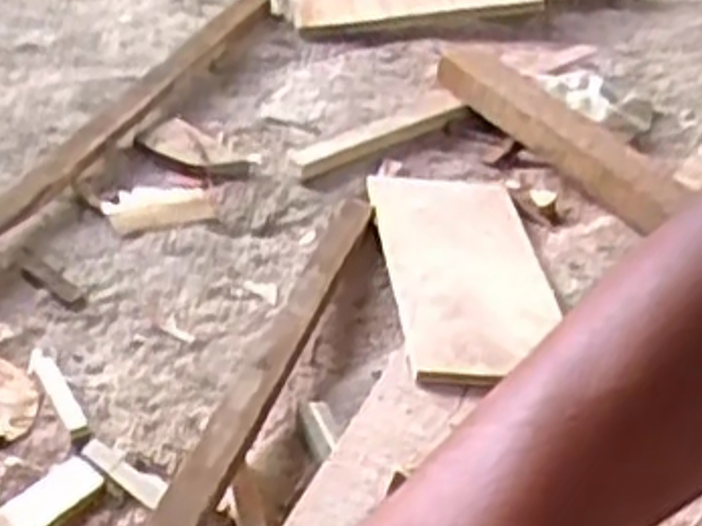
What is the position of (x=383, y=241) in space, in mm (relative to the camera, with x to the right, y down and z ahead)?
(28, -18, 1059)

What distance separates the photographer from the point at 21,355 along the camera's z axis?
0.93 m

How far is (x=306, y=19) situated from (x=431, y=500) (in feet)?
4.02

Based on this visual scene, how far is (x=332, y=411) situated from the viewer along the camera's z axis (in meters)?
0.87

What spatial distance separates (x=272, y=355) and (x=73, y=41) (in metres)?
0.69

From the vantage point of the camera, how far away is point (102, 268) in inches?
40.07

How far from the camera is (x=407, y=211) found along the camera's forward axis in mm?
1102

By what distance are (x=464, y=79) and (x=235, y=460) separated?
0.65 metres

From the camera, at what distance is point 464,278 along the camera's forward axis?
1.00m

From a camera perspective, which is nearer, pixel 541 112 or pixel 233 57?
pixel 541 112

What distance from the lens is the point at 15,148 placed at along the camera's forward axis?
1.18 metres

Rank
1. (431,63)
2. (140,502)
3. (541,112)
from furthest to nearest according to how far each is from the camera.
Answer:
(431,63), (541,112), (140,502)

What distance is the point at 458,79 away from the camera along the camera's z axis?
1.31 metres

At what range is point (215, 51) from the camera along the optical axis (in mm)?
1391

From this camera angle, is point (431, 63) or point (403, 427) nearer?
point (403, 427)

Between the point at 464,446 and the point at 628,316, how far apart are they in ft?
0.21

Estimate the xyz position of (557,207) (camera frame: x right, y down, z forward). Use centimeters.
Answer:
(19.6, -5.2, 115.0)

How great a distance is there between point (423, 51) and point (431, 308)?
0.53m

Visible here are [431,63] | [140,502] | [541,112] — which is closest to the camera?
[140,502]

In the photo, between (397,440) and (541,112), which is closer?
(397,440)

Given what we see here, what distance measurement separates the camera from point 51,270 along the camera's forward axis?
101.0 cm

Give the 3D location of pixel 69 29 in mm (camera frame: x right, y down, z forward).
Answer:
(-336, -278, 1426)

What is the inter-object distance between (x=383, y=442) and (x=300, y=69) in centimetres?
64.7
